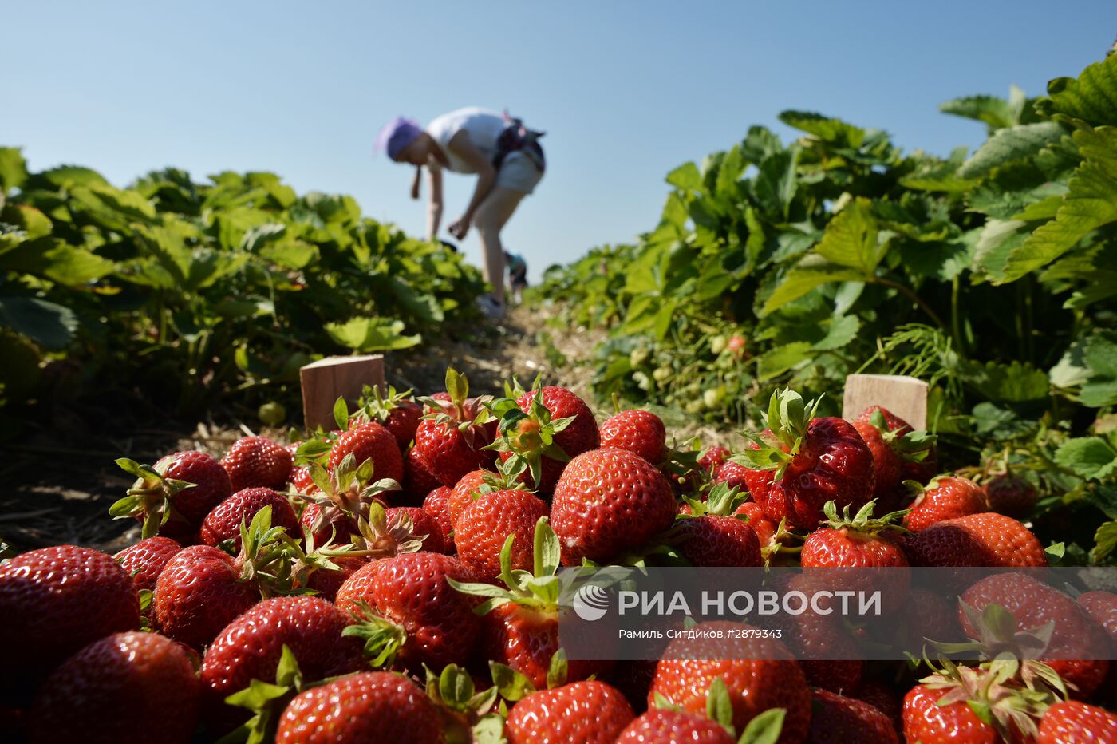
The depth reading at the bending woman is 14.4 ft.
